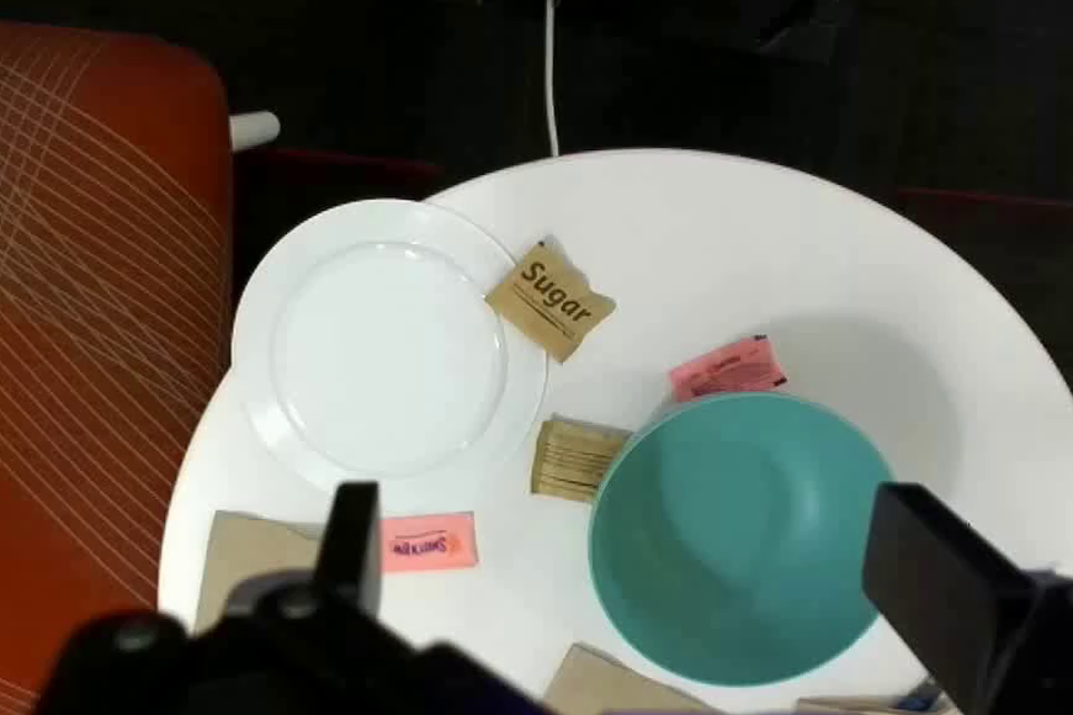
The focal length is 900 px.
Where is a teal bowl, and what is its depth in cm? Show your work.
Position in the image: (732, 508)
Opposite edges: (723, 685), (749, 394)
Size in pixels = sqrt((749 - 723)^2 + (685 - 394)^2) = 292 px
Physical size ≈ 16.7 cm
Distance from the camera = focal length * physical size / size in pixels = 900 * 16.7 / 292 = 51.5 cm
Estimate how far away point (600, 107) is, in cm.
122.3
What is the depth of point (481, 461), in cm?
55.4
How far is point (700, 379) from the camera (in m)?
0.541
